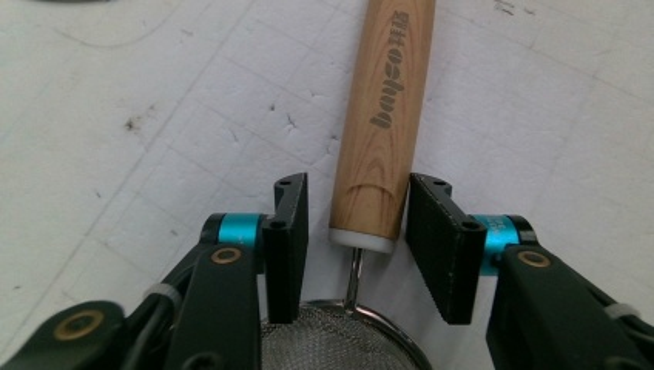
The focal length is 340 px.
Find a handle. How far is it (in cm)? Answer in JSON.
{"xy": [389, 93], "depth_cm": 10.6}
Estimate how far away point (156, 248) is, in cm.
11.5
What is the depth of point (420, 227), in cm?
8.7
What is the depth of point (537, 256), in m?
0.067
